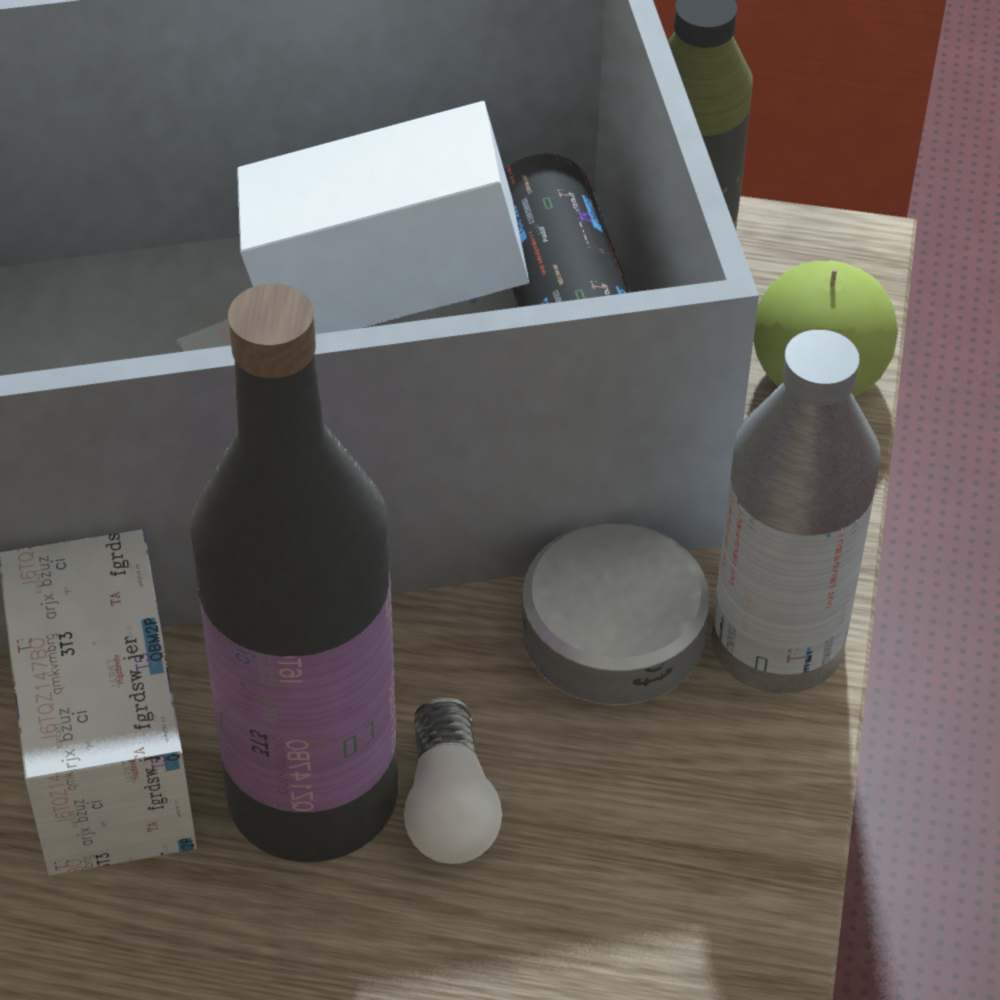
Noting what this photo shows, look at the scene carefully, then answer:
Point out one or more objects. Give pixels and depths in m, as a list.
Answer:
- bottle (295, 603): 0.948 m

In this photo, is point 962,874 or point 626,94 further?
point 962,874

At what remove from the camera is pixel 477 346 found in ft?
3.492

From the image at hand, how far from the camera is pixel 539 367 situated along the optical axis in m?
1.082

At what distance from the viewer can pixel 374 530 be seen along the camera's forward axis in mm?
959

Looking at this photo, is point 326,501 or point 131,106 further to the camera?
point 131,106

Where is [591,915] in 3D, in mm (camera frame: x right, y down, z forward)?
(39, 177, 1073)

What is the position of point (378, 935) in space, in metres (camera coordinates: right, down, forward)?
(-0.051, 0.185, 1.066)

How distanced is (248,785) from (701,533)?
10.41 inches

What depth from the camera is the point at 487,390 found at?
3.565ft

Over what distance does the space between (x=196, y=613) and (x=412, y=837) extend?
0.167 meters

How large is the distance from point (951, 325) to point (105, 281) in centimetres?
131.8

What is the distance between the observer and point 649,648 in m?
1.120

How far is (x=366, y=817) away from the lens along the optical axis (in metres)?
1.079

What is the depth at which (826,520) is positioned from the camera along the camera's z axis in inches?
41.49

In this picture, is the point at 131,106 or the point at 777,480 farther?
the point at 131,106

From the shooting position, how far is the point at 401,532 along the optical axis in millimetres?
1149

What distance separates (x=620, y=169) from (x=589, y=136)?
0.055m
